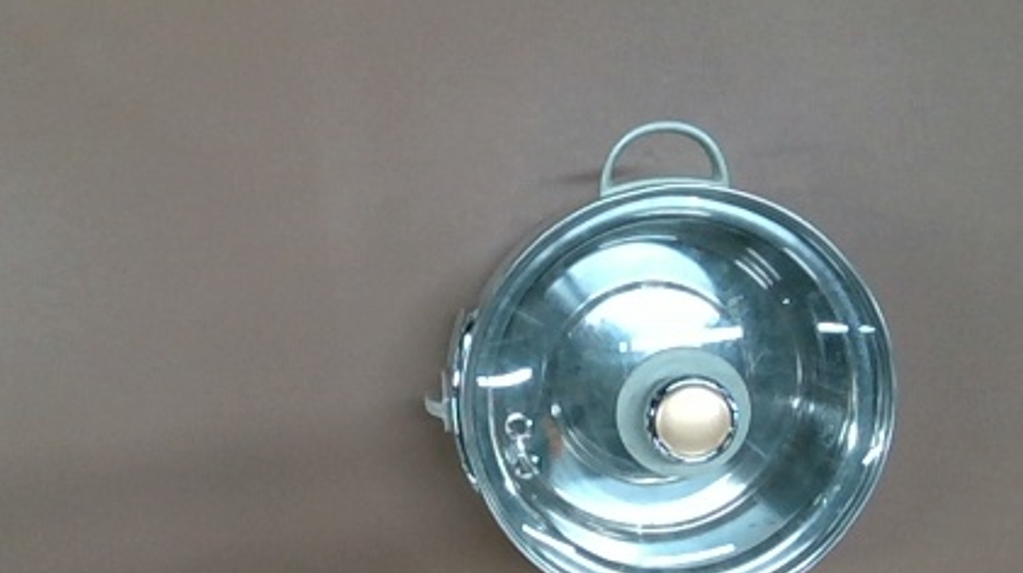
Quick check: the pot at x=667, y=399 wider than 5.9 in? yep
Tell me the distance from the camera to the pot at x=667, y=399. 18.6 in
